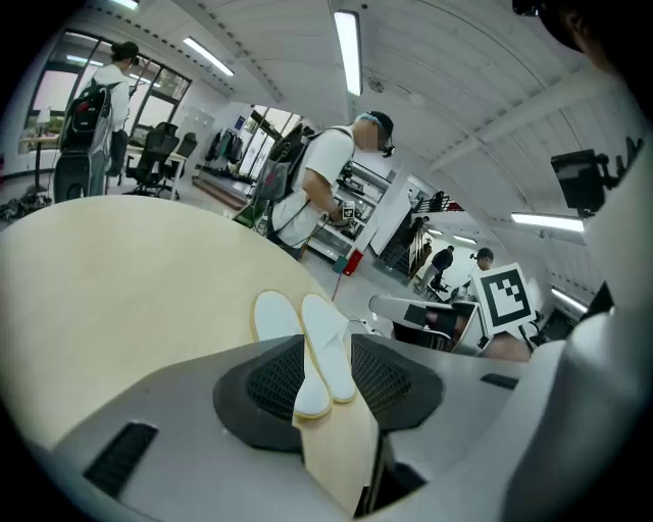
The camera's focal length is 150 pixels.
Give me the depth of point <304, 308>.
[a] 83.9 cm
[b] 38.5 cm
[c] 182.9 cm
b
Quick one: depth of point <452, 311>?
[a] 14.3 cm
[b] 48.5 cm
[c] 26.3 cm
a
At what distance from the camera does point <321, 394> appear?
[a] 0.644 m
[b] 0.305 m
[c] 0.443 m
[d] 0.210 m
d
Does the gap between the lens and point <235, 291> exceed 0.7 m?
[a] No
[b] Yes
a
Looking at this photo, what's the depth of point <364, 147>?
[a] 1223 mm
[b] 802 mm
b
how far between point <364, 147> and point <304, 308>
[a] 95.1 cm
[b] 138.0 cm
a
